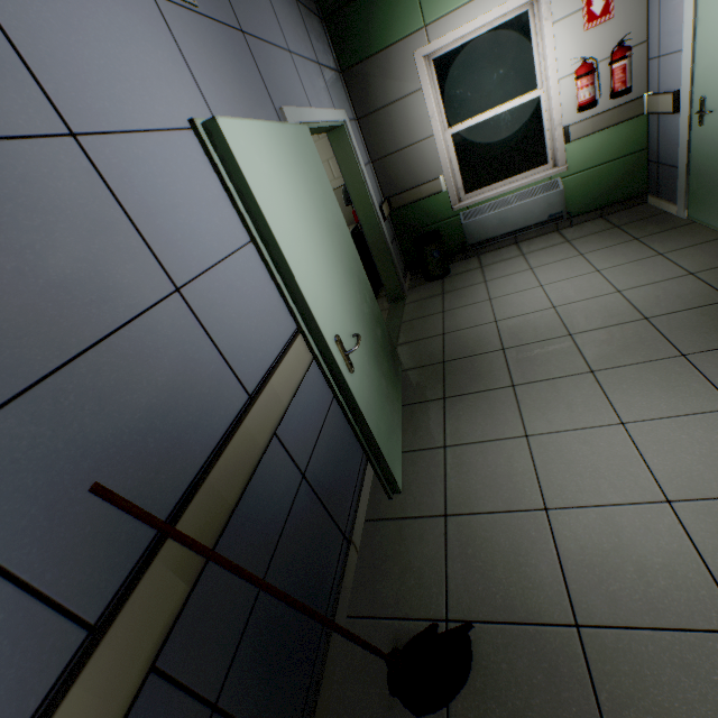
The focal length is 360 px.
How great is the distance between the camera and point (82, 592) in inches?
31.4

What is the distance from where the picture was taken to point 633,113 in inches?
153

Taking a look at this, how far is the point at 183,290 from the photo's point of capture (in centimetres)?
126

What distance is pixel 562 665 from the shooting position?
1.30 meters

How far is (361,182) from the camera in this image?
3988mm

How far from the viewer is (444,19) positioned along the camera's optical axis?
3.78 meters

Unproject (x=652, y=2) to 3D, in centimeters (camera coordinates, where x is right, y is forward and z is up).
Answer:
(277, 339, 337)

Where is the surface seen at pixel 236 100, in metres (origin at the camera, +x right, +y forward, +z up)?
(-0.64, 1.87, 1.35)

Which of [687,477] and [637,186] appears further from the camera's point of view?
[637,186]

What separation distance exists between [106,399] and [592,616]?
1845 millimetres

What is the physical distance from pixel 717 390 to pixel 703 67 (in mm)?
2859

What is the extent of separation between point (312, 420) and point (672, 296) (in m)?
2.88

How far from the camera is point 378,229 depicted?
4234 mm

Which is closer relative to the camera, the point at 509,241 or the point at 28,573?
the point at 28,573

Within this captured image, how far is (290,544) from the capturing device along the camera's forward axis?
4.88 feet

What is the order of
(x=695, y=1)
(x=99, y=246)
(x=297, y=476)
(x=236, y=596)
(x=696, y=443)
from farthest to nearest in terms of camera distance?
(x=695, y=1), (x=696, y=443), (x=297, y=476), (x=236, y=596), (x=99, y=246)

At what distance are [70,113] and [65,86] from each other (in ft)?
0.27

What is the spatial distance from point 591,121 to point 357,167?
265cm

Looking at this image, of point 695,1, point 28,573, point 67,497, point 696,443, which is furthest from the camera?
point 695,1

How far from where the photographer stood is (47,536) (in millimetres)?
762

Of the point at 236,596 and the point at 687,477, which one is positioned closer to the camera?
the point at 236,596

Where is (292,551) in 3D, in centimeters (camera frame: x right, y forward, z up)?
(-28, 149, -80)

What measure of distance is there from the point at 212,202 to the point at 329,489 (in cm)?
146
